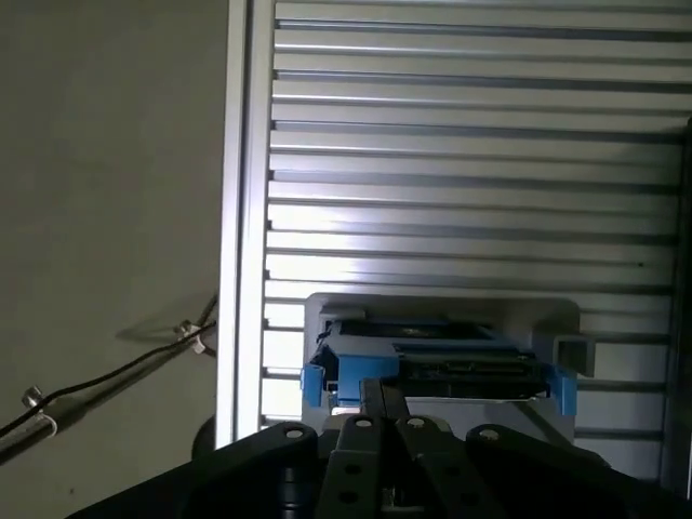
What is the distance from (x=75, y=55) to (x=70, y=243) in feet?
1.662

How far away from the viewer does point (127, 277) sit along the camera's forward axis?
1.136m

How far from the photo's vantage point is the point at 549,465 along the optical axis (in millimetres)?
92

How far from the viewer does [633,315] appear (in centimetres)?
34.3

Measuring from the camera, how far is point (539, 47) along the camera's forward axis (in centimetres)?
34.0

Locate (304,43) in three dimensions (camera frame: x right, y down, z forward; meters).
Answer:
(-0.033, -0.180, 0.345)

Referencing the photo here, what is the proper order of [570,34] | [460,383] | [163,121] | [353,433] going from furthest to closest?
1. [163,121]
2. [570,34]
3. [460,383]
4. [353,433]

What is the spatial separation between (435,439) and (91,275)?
125.5cm

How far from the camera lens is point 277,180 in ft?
1.145

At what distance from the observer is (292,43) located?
0.346m

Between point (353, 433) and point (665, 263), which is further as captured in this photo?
point (665, 263)

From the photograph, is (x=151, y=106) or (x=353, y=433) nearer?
(x=353, y=433)

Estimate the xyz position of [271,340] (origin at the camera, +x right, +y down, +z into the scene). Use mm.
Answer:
(-60, 61, 349)

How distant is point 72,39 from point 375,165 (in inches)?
47.91

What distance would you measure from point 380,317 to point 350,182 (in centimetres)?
11.1

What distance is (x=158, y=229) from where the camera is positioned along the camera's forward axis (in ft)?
3.708

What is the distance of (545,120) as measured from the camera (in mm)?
341

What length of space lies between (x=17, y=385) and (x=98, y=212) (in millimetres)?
526

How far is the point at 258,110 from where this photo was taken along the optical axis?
13.74 inches

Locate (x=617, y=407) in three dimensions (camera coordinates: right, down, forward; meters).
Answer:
(0.220, 0.115, 0.343)

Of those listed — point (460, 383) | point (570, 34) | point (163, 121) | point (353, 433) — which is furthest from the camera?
point (163, 121)

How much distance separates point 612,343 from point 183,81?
45.34 inches

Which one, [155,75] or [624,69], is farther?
[155,75]
